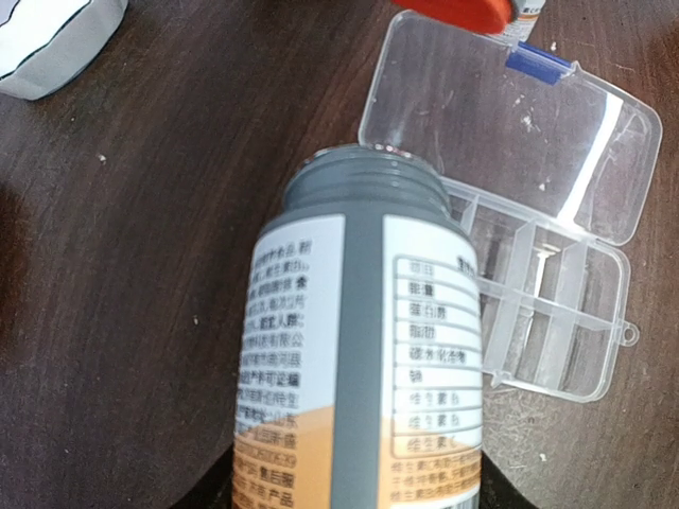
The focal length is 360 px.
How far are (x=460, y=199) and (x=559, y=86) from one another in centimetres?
10.2

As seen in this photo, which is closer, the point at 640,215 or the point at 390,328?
the point at 390,328

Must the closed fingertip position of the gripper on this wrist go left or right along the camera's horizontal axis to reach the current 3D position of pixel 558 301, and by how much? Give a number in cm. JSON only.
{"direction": "right", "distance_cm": 8.8}

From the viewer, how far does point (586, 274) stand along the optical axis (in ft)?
0.452

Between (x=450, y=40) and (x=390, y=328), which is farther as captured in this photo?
(x=450, y=40)

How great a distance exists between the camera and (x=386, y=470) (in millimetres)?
47

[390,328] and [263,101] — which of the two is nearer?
[390,328]

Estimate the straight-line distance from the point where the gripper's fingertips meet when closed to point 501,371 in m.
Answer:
0.072

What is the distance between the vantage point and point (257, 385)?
0.190 feet

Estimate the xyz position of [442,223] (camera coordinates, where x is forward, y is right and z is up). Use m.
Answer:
(0.065, 0.018, 0.008)

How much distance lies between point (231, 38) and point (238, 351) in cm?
17.4

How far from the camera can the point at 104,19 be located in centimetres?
16.3

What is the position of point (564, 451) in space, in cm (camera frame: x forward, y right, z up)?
(12.3, 9.5, -8.2)

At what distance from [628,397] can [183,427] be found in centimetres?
20.4

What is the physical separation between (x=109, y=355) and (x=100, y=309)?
0.077ft

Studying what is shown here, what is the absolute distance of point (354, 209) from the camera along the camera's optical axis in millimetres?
62

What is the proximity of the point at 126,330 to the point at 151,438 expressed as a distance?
5.1 centimetres

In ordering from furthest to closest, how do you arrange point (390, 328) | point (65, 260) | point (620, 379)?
1. point (65, 260)
2. point (620, 379)
3. point (390, 328)

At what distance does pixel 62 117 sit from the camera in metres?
0.172

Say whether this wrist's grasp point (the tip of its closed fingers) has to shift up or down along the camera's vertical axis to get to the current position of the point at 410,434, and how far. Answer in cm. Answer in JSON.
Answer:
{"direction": "up", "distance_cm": 2.7}

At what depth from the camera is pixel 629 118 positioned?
0.154m

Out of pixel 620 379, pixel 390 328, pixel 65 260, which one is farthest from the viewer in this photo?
pixel 65 260

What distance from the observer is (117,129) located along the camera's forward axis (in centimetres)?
16.5

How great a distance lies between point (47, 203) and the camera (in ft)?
0.523

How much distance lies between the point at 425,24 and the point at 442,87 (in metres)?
0.050

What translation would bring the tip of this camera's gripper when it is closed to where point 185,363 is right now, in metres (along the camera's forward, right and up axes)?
(0.045, -0.071, 0.011)

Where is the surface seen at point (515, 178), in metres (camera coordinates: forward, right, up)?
(0.148, 0.076, 0.040)
